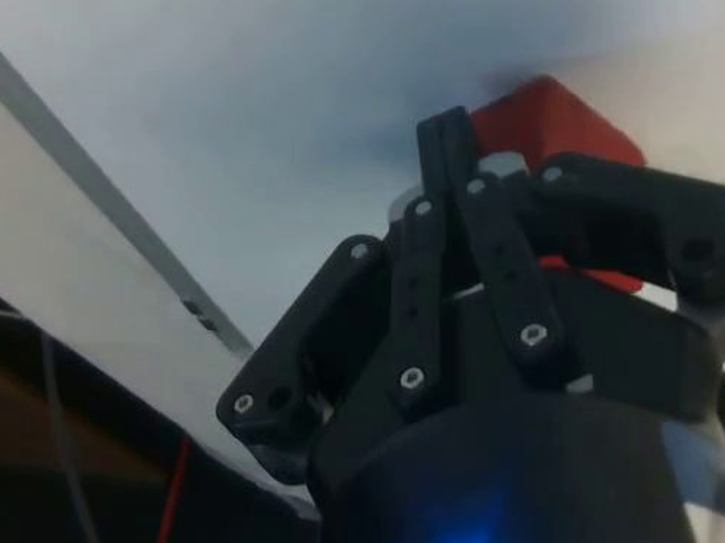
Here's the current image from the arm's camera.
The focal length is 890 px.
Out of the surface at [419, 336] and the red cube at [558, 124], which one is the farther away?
The red cube at [558, 124] lies farther out.
